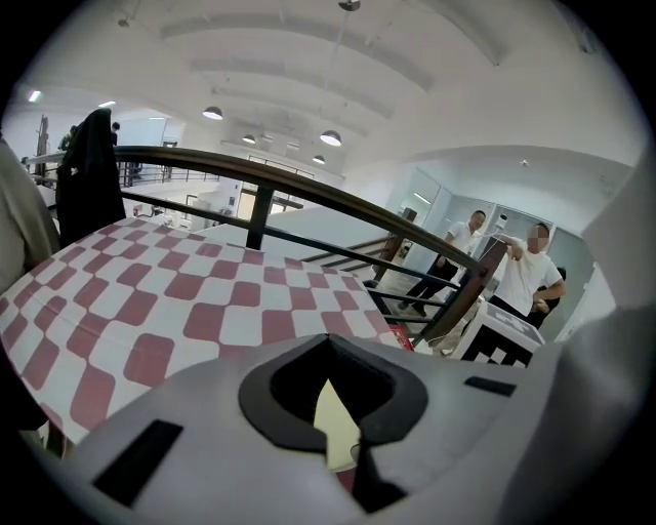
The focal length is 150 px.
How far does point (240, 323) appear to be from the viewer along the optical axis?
0.252 metres

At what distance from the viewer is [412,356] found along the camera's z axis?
67 millimetres

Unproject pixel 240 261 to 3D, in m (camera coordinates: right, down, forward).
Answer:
(-0.253, 0.002, 0.414)

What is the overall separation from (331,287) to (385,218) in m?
0.371

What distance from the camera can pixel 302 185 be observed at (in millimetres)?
505

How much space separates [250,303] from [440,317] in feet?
4.629

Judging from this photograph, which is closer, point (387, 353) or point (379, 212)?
point (387, 353)

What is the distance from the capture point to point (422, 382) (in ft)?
0.151

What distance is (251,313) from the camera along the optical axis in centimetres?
28.4

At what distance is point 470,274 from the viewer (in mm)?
890

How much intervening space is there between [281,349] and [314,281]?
39.8cm

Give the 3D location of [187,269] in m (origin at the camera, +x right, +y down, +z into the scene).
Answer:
(-0.342, 0.019, 0.300)

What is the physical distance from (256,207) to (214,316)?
42.5cm

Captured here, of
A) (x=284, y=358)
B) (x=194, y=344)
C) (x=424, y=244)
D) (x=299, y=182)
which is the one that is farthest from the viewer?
(x=424, y=244)

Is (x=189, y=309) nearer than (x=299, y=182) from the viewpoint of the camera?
Yes

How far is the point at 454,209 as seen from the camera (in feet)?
10.167

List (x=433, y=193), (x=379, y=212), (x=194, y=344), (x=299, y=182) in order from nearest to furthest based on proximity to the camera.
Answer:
(x=194, y=344) < (x=299, y=182) < (x=379, y=212) < (x=433, y=193)

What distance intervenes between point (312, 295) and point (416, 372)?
0.365m

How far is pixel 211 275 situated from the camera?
32.3cm

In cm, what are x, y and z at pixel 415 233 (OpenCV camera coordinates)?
(41.3, -13.2, 66.2)

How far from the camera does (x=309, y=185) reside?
50.9 cm

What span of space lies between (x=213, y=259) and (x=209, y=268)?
0.142 feet

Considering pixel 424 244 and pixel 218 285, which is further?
pixel 424 244
